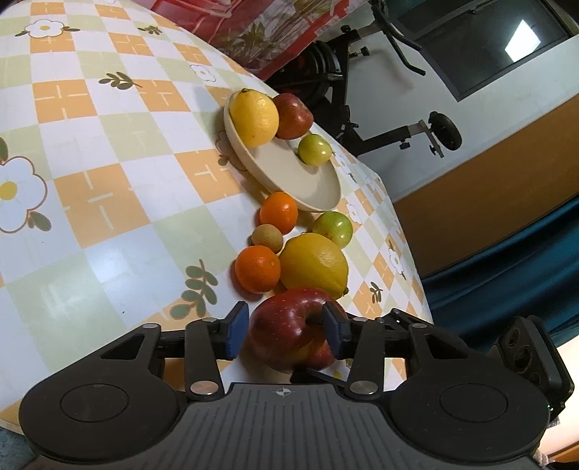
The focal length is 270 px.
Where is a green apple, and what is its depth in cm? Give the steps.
Pixel: (334, 226)
Edges: (319, 217), (351, 237)
Size in the image = sqrt((351 - 319)**2 + (237 - 217)**2) = 38 px
Physical size ~ 4.2 cm
Distance = focal length * physical size / size in the image = 270 * 4.2 / 38 = 29.8 cm
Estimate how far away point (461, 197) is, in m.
0.80
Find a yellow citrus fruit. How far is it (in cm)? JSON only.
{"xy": [254, 115], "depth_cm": 24.6}
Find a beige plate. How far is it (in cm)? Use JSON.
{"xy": [314, 186], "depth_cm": 36.8}
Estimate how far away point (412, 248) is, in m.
0.95
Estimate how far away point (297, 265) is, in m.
0.21
